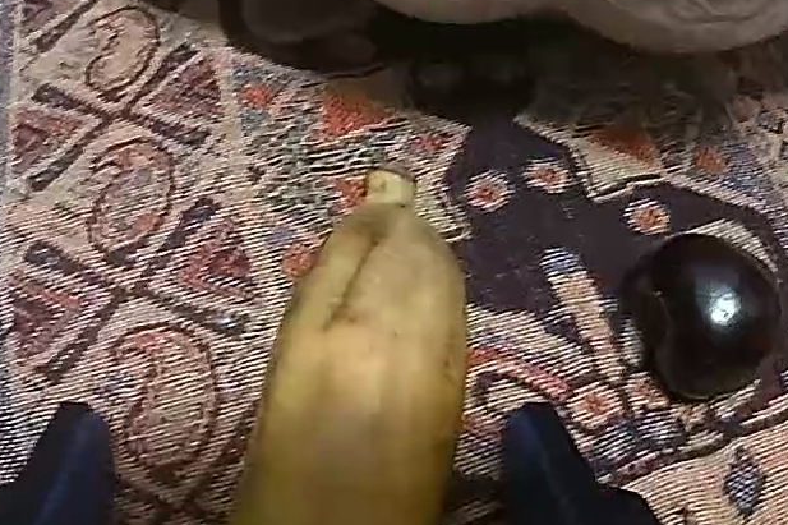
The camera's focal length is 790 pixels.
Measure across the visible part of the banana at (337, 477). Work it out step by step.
True size: about 2.9 cm
Opposite edges: (243, 455), (445, 504)
Size in the image = sqrt((445 - 243)^2 + (504 - 455)^2) = 208 px
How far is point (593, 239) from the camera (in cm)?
14.5
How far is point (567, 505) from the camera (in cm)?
8.8
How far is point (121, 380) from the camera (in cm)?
13.0
